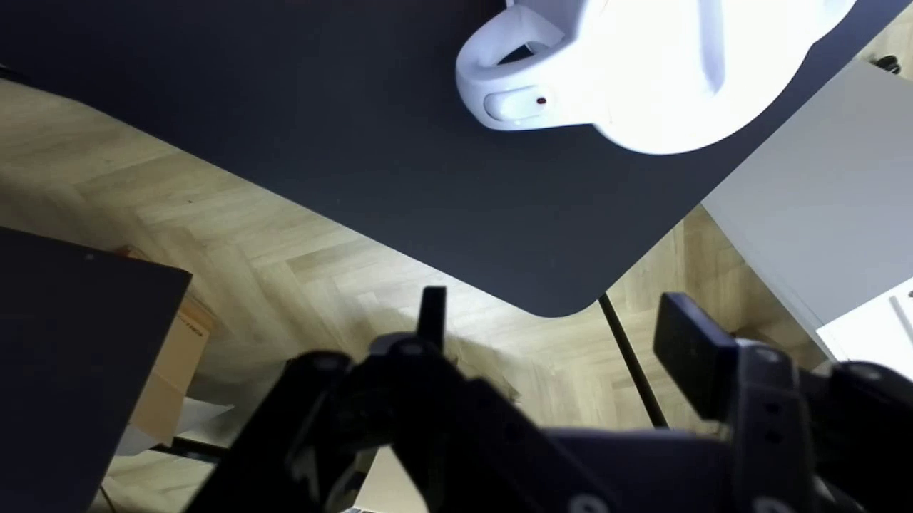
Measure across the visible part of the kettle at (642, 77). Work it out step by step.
True size ≈ 17.8 cm
Endpoints: (455, 77), (792, 77)
Size in pixels = 792 - 455 = 337 px
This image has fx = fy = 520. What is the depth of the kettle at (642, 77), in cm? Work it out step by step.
Depth = focal length × true size / size in pixels = 520 × 17.8 / 337 = 27.5 cm
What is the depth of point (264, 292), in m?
1.513
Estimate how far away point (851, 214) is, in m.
1.063
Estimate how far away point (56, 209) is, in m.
1.304
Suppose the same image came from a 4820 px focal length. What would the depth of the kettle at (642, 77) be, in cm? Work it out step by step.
Depth = focal length × true size / size in pixels = 4820 × 17.8 / 337 = 254.6 cm
